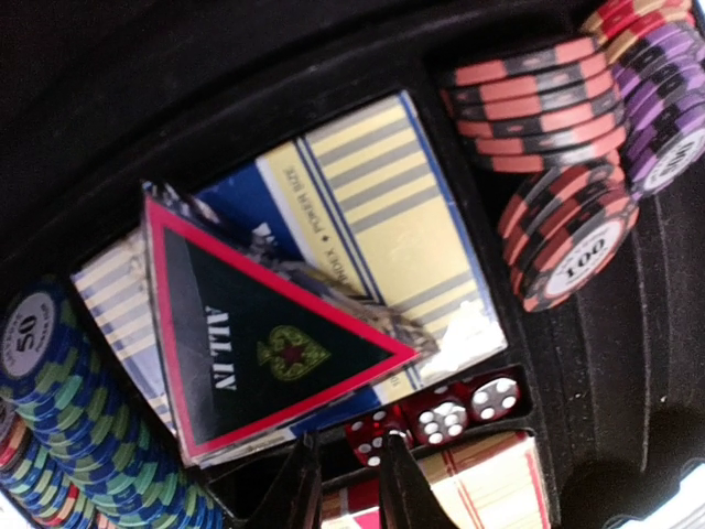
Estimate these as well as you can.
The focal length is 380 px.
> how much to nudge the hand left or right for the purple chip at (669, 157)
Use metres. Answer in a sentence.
To be in line with the purple chip at (669, 157), the fingertips should slide 0.084 m to the right.
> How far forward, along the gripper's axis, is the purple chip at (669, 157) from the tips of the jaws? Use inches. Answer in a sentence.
Along the tool axis, the purple chip at (669, 157) sits beyond the tool tip by 0.5 in.
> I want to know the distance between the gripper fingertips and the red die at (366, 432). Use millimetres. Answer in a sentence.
The red die at (366, 432) lies roughly 6 mm from the fingertips.
